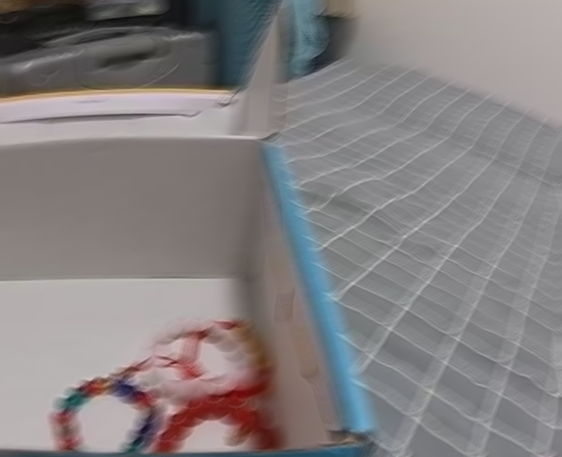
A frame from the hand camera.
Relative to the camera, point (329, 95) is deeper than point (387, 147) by 8.2in.
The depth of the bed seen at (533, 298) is 18.3in.
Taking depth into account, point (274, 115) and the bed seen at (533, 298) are 13.3in apart.
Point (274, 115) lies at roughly 13.1in from the camera.
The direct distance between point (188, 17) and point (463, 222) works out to 27.7in.
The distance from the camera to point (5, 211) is 12.3in.
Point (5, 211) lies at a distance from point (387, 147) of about 25.0in.
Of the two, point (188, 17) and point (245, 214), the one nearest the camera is point (245, 214).
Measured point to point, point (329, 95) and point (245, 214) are 28.8in apart.
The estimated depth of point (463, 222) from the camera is 23.7in.
